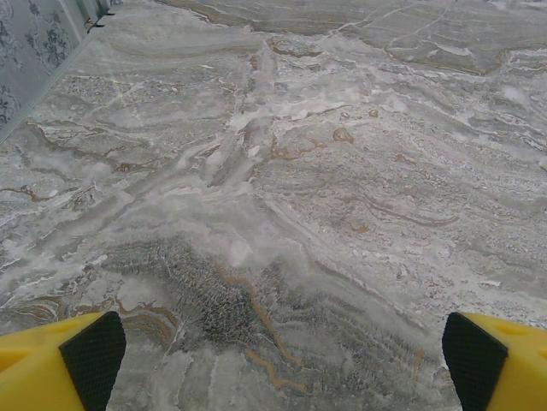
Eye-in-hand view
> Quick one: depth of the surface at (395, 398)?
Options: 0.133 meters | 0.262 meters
0.133 meters
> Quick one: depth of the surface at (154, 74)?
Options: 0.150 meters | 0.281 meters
0.281 meters
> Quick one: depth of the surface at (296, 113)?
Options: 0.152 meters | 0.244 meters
0.244 meters
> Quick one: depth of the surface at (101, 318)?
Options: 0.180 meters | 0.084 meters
0.084 meters
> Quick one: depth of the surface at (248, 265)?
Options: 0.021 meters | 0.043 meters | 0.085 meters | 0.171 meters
0.171 meters
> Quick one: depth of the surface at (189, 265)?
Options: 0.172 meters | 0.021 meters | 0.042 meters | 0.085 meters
0.172 meters
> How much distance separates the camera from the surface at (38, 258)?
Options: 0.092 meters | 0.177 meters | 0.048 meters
0.177 meters
